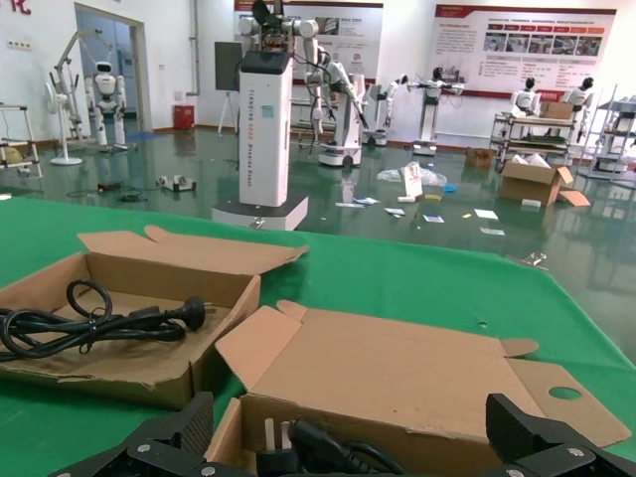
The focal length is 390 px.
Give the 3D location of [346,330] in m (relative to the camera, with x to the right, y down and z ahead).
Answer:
(0.030, 0.102, 0.442)

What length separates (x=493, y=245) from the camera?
3.086m

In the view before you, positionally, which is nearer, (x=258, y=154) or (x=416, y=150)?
(x=258, y=154)

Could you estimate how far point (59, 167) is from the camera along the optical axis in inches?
187.12

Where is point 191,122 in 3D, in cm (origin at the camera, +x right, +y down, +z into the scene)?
(-242.5, -222.6, 730.4)

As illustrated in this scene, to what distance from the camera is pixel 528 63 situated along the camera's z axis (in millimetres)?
6265

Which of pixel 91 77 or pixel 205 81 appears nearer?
pixel 91 77

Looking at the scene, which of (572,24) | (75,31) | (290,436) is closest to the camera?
(290,436)

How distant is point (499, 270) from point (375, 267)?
0.743 ft

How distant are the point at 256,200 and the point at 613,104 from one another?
18.031ft

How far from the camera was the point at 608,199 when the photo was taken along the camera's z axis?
477.1 cm

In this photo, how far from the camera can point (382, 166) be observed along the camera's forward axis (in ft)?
19.076

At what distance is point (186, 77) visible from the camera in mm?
7120

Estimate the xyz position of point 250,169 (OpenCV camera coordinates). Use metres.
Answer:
(-0.468, -0.484, 2.638)

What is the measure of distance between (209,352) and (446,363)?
23.0 cm

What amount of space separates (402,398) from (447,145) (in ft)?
23.622

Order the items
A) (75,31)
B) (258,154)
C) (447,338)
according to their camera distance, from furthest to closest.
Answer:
(75,31) > (258,154) > (447,338)

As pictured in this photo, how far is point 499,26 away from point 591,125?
215.8cm

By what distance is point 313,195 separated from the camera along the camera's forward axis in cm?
414.8

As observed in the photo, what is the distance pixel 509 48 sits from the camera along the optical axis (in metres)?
6.273

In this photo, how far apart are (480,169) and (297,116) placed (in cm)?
312.5

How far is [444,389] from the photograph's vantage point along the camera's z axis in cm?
33.9

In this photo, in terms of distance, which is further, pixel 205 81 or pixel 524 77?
pixel 205 81
